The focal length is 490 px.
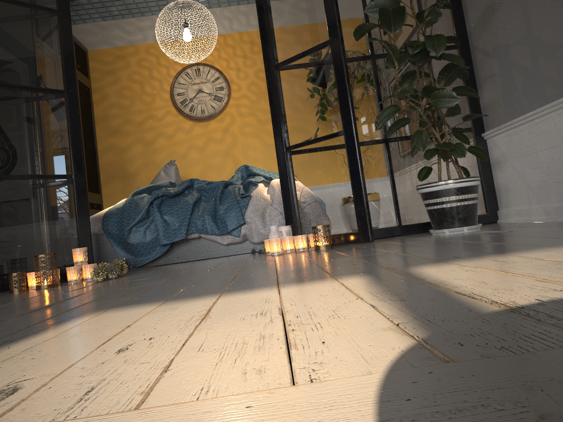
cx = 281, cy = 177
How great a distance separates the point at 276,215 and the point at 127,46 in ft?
11.9

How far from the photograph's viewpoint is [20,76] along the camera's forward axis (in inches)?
117

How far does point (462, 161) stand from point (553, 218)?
790 millimetres

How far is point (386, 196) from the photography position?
3.20 metres

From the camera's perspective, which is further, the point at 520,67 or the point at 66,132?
the point at 66,132

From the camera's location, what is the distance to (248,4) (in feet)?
20.0

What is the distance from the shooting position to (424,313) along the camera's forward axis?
2.42 feet

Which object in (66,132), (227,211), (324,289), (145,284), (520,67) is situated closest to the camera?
(324,289)

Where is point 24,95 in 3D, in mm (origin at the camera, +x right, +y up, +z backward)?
(-1572, 504, -2975)

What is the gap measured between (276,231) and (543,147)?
1.60m

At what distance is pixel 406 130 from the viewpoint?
3250mm

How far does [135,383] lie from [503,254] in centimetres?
111

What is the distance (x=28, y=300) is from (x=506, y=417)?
2.12m

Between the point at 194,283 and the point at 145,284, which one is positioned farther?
the point at 145,284

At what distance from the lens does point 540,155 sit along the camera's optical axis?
2.64 meters

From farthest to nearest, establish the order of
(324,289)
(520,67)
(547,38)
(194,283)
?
(520,67), (547,38), (194,283), (324,289)

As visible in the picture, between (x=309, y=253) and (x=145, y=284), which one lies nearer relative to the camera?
(x=145, y=284)

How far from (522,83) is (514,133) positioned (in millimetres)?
302

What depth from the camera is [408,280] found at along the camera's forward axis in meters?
1.11

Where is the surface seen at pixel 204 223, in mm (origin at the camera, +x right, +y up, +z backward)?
(-556, -331, -3525)

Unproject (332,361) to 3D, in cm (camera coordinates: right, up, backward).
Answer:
(6, -21, -55)

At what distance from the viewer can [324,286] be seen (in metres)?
1.20

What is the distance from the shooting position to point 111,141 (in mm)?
5866
